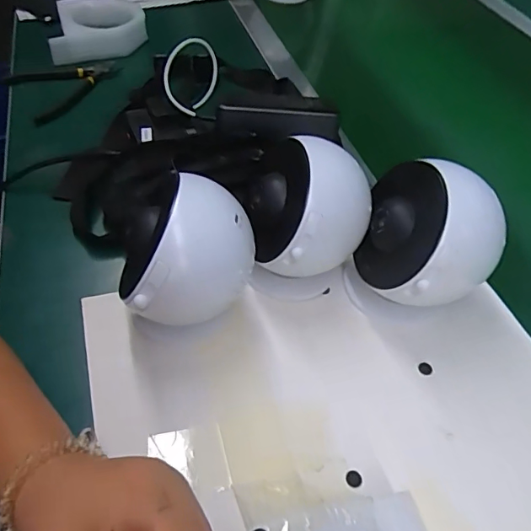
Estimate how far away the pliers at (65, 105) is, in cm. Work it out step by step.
Edge pixels: (5, 84), (118, 68)
True span across the line of sight ≈ 14.7 cm
Apparent span = √((118 − 5)² + (84 − 68)²) = 114 px
Focal length ≈ 480 px
Depth = focal length × true span ÷ apparent span = 480 × 14.7 ÷ 114 = 61.9 cm
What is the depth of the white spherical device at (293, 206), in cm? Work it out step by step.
Edge pixels: (301, 135), (301, 278)
True span across the line of sight ≈ 11.4 cm
Apparent span = 278 − 135 = 143 px
Depth = focal length × true span ÷ apparent span = 480 × 11.4 ÷ 143 = 38.3 cm
